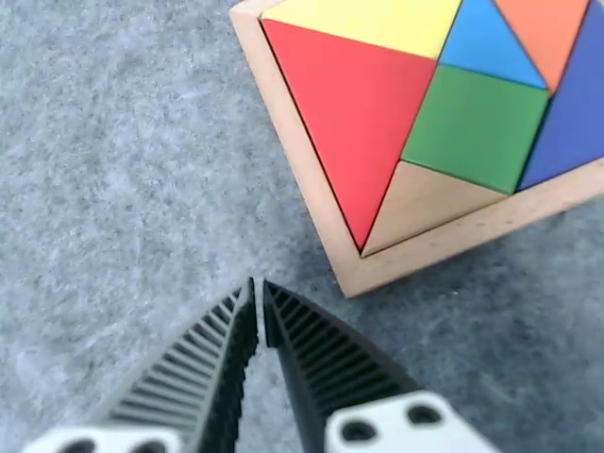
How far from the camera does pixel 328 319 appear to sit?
0.346ft

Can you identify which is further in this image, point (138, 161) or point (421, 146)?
point (138, 161)

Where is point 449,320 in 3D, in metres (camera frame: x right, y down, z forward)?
(0.045, 0.028, 0.130)

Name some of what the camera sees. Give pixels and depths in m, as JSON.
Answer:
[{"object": "red triangle", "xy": [363, 108], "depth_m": 0.140}]

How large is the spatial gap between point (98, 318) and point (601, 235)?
170mm

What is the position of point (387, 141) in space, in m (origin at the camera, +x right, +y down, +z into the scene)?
(0.028, -0.028, 0.136)

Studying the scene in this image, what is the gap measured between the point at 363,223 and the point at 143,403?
3.17 inches

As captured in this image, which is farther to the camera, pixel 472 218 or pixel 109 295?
pixel 109 295

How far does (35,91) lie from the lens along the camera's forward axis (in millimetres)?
189

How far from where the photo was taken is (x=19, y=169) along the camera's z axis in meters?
0.184

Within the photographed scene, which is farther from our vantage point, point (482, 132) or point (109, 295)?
point (109, 295)

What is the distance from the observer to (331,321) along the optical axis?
10.4 cm

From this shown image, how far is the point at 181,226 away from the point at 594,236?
134mm

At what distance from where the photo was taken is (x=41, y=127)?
0.605 ft

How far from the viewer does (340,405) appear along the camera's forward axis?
0.080 m

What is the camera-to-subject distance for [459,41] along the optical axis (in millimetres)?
136

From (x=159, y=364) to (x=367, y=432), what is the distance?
46mm

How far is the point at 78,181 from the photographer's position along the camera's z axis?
0.572ft
